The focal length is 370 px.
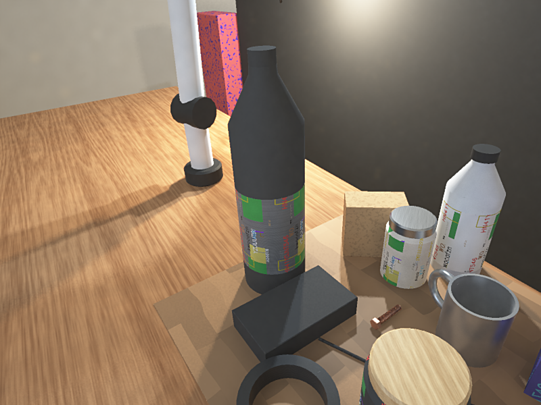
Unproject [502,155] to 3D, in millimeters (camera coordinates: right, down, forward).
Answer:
(502, -102, 792)

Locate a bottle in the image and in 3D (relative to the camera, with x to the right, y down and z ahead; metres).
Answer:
(469, 214), at (0.248, 0.015, 0.456)

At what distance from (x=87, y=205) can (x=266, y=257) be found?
46.0 cm

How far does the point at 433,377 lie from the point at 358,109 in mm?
967

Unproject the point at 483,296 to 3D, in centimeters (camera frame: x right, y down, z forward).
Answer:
(24.4, 10.8, 41.9)

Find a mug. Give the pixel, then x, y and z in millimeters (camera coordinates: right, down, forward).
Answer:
[468,326], at (203, 127, 374)

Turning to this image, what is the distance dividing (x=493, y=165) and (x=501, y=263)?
55.3cm

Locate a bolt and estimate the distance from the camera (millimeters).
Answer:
[385, 317], 450 millimeters

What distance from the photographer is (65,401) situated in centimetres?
39.0

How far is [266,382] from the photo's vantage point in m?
0.39

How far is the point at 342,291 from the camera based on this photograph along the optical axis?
462mm

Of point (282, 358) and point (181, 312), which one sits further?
point (181, 312)

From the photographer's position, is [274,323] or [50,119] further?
[50,119]

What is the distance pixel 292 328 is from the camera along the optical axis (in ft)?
1.37

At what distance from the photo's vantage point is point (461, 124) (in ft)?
2.79

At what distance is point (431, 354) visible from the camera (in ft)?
0.92

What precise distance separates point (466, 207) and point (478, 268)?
0.352ft

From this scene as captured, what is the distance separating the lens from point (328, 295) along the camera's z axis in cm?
45.6

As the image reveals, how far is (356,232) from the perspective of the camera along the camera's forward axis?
53.9cm

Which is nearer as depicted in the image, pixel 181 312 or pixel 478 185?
pixel 478 185
